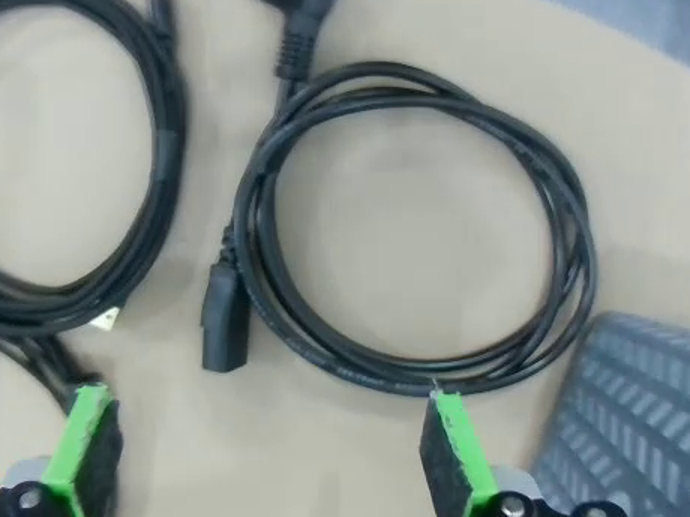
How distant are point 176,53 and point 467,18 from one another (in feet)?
0.436

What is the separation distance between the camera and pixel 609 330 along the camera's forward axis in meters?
0.234

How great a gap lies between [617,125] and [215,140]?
0.192 metres

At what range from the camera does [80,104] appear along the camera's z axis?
0.740 ft

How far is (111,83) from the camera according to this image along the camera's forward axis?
0.740 feet

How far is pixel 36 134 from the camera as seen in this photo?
0.226 m

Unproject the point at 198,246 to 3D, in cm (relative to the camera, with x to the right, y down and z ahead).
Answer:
(-6.5, -0.5, 23.7)

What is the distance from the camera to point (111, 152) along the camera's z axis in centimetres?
22.9

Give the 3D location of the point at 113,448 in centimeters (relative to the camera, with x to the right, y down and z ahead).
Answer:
(-5.8, 4.8, 12.3)

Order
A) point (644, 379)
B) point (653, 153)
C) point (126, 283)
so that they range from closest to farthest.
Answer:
1. point (644, 379)
2. point (126, 283)
3. point (653, 153)

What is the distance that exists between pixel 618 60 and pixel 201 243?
22.0cm

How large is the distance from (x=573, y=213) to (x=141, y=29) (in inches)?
8.21

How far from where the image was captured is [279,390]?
9.75 inches

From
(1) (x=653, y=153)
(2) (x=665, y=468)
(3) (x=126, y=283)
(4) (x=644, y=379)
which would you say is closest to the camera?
(2) (x=665, y=468)

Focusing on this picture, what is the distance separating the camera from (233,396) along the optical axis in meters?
0.247

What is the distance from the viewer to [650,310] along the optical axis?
10.07 inches

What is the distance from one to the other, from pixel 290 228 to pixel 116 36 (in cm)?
12.0

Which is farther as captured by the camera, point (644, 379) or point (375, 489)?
point (375, 489)

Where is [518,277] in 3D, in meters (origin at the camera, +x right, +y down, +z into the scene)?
(0.081, 0.009, 0.248)

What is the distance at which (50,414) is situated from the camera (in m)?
0.242

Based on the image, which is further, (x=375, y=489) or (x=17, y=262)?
(x=375, y=489)

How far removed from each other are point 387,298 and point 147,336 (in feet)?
0.367

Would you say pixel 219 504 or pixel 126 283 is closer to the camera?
pixel 126 283
